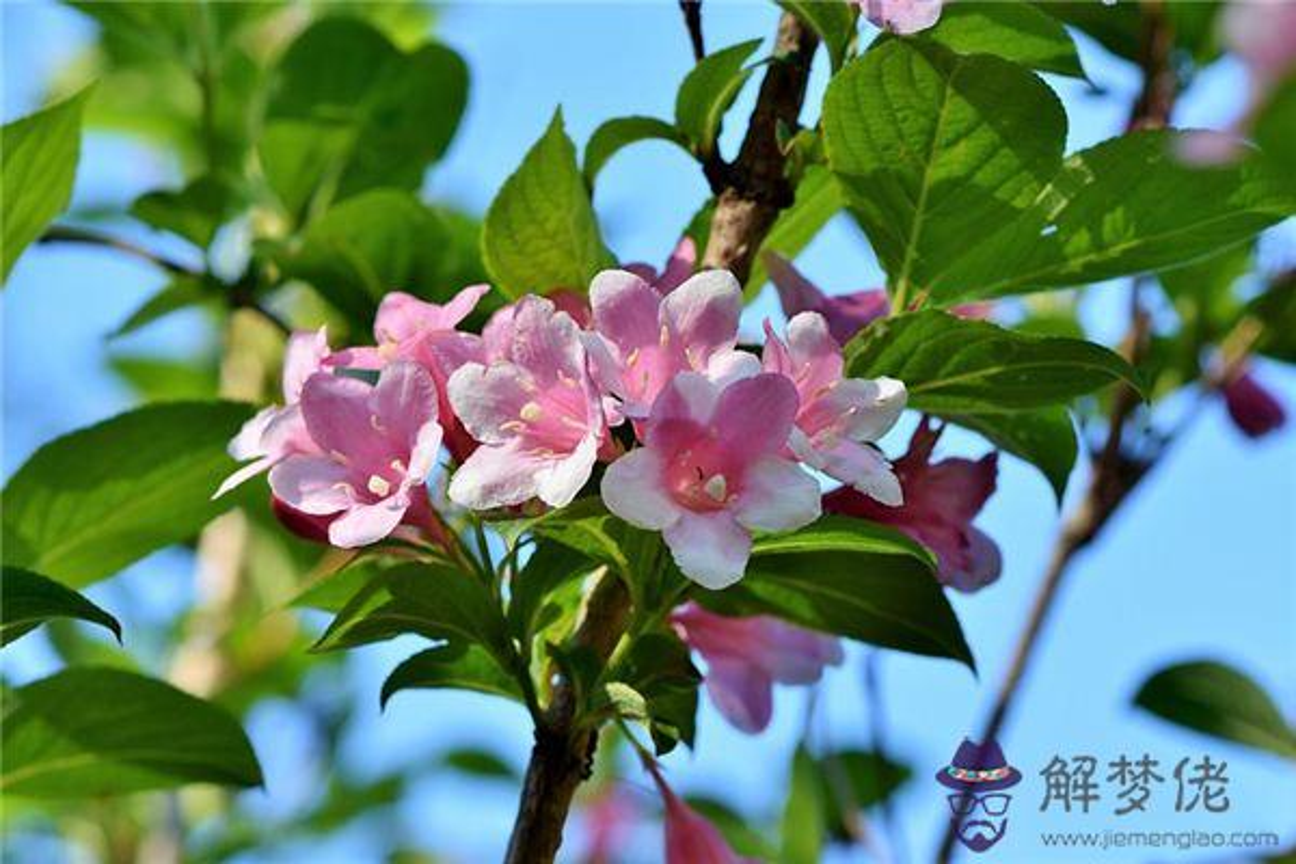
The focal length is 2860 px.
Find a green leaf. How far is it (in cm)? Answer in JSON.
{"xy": [1122, 221], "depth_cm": 47.1}
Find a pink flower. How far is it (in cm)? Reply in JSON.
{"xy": [713, 471], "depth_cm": 42.5}
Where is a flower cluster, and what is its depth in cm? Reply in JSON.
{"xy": [579, 415], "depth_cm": 44.2}
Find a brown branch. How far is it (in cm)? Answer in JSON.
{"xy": [761, 156], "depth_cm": 48.2}
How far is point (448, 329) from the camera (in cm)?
46.1
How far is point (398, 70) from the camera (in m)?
0.632
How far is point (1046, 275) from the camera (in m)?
0.478
